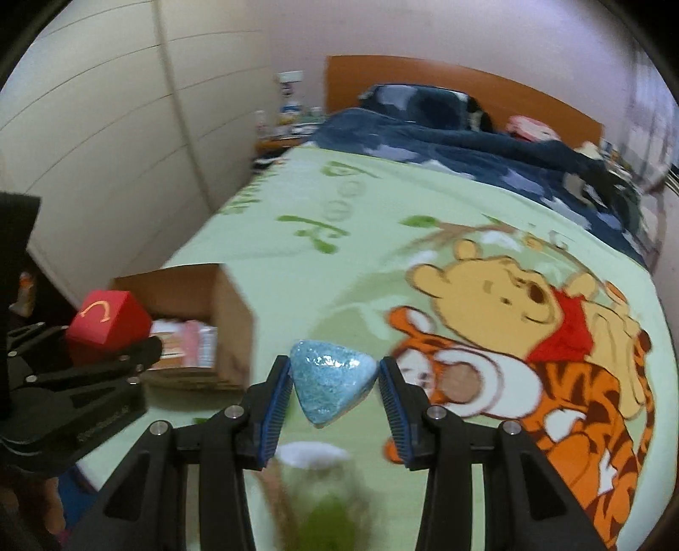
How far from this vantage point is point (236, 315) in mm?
359

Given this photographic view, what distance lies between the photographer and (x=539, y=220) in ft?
1.98

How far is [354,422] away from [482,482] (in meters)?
0.22

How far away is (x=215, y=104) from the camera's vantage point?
1.03m

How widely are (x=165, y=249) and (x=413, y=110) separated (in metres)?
1.54

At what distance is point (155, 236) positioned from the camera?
3.344 ft

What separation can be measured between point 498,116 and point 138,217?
1.99 metres

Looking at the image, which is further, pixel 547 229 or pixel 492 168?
pixel 492 168

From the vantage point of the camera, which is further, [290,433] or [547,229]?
[547,229]

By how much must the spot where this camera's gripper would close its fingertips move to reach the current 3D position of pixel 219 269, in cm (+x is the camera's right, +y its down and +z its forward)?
(-15.4, -6.8, 19.4)

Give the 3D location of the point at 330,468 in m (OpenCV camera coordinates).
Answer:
(-0.005, 0.244, 0.304)

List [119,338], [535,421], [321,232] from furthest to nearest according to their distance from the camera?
[321,232], [535,421], [119,338]

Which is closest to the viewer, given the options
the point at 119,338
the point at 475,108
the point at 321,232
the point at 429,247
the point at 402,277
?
the point at 119,338

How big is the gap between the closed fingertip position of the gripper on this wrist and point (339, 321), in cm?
32.3

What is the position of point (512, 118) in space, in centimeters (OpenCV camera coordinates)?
(103.1, -100.9, 98.8)

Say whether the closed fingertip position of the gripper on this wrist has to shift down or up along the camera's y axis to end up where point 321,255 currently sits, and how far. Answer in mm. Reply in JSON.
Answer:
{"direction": "up", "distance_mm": 115}

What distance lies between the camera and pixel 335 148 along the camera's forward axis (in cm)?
94.7

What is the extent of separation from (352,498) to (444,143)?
1.29 meters

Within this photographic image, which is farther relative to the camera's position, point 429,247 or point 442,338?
point 429,247

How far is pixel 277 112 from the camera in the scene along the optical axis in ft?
5.02

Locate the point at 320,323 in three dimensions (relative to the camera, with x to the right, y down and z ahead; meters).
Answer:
(-0.024, 0.052, 0.451)

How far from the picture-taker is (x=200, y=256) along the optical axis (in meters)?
0.58

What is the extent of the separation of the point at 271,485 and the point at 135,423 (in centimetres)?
28.1

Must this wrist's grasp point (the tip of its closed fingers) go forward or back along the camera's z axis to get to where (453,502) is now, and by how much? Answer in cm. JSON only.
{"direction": "back", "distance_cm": 8.8}

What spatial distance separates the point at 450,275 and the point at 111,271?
1.24m

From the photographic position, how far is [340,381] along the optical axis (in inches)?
3.76

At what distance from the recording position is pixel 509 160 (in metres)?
0.88
